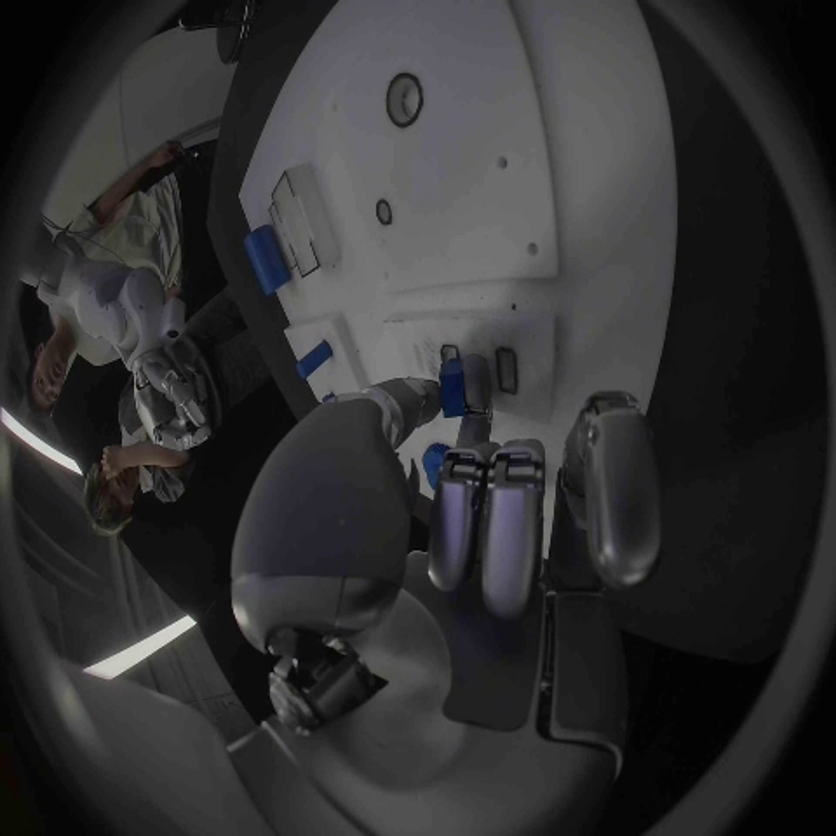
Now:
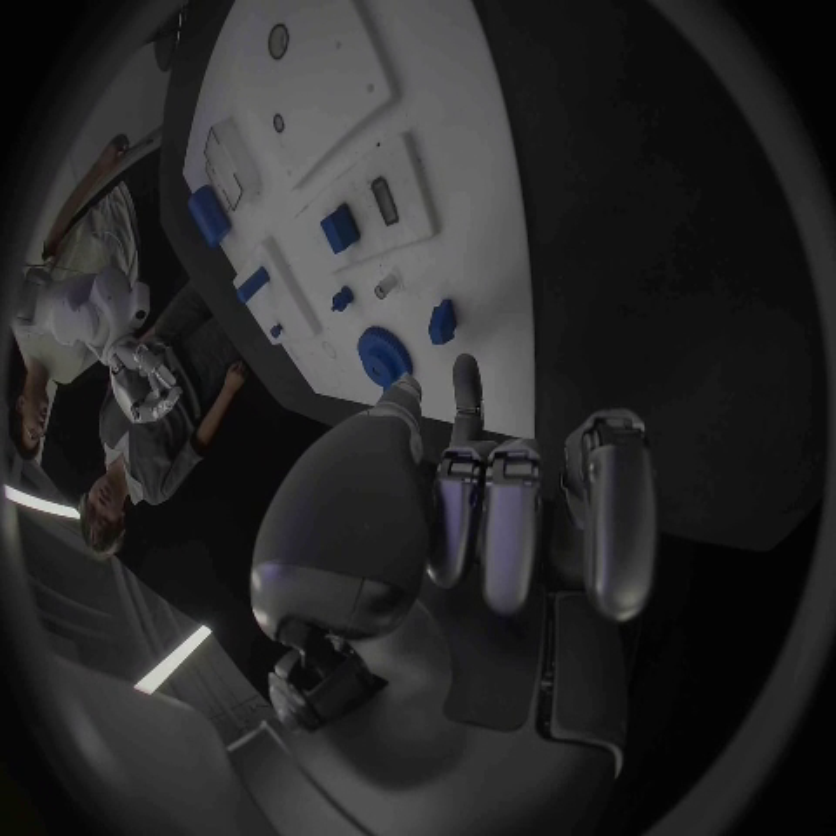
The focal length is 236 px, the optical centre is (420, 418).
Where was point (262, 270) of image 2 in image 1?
[324, 344]
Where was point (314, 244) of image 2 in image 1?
[400, 359]
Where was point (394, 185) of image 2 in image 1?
[524, 364]
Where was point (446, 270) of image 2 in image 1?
[545, 445]
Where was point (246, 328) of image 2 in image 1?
[288, 367]
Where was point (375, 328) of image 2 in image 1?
[449, 450]
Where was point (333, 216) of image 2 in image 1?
[445, 366]
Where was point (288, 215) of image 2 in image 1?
[370, 308]
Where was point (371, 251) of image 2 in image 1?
hidden
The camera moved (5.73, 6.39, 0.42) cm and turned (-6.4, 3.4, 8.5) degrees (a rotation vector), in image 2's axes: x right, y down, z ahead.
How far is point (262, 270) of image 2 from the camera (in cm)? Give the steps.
Same point in image 1: (324, 344)
Lens distortion: too large to triangulate
Depth by eye: about 20.7 cm
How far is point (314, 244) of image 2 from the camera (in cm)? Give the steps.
Same point in image 1: (400, 359)
Lens distortion: too large to triangulate
Depth by eye: about 16.6 cm
